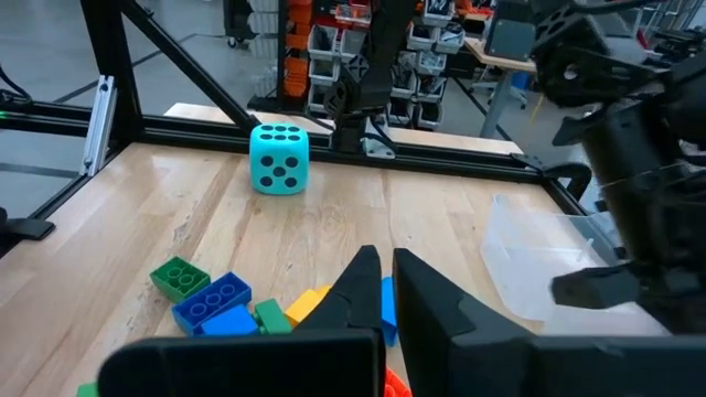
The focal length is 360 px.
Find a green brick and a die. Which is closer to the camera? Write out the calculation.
Green brick: pixel (180, 279), depth: about 34.3 cm
Die: pixel (278, 139), depth: about 49.8 cm
Depths: 34.3 < 49.8
Answer: green brick
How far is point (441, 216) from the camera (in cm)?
52.8
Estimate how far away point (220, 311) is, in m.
0.316
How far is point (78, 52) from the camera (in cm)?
318.7
